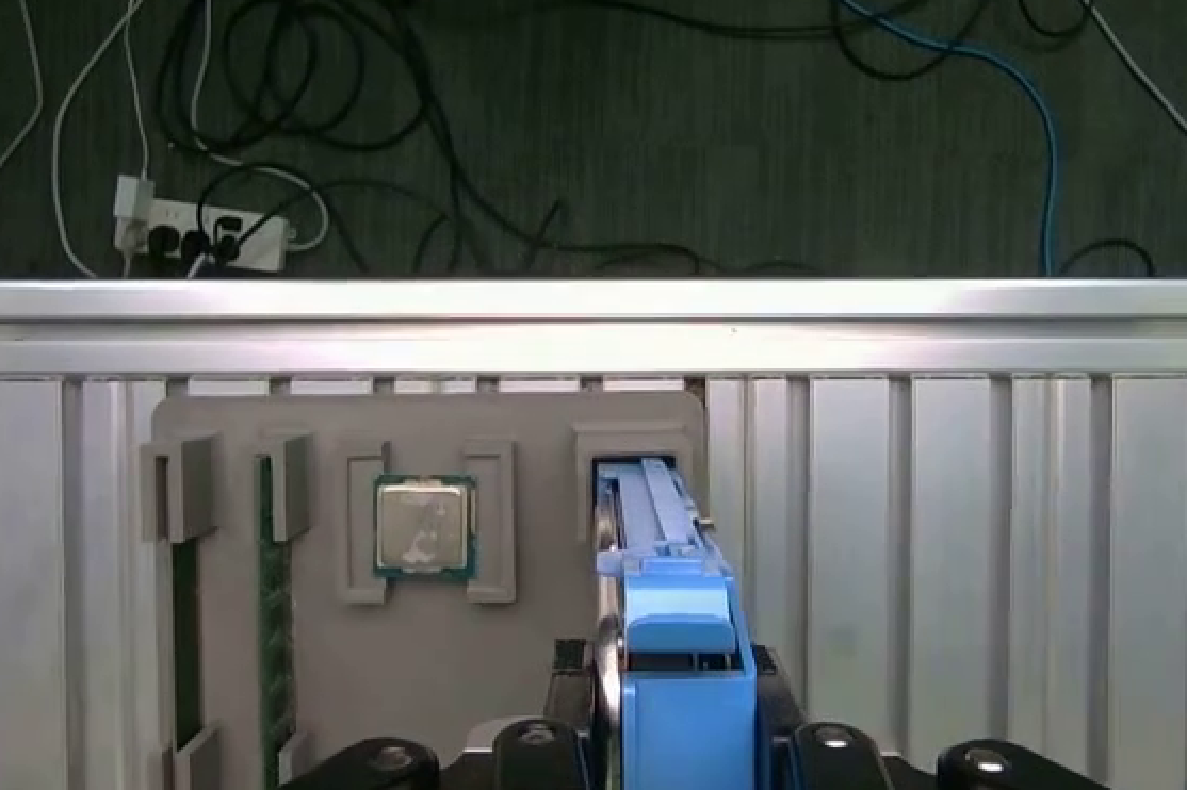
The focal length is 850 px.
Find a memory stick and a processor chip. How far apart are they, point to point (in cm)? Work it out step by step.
Memory stick: pixel (271, 605), depth ≈ 29.8 cm
Processor chip: pixel (425, 527), depth ≈ 30.5 cm
Difference across the image ≈ 6.0 cm
Depth difference = 30.5 − 29.8 = 0.7 cm
Distance = √(difference across the image² + depth difference²) = √(6.0² + 0.7²) = 6.0 cm
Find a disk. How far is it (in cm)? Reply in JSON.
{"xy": [657, 541], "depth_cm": 17.3}
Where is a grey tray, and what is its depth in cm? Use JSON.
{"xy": [538, 431], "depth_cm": 31.8}
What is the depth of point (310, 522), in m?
0.313
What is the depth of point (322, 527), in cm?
31.5
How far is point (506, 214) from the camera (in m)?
1.159
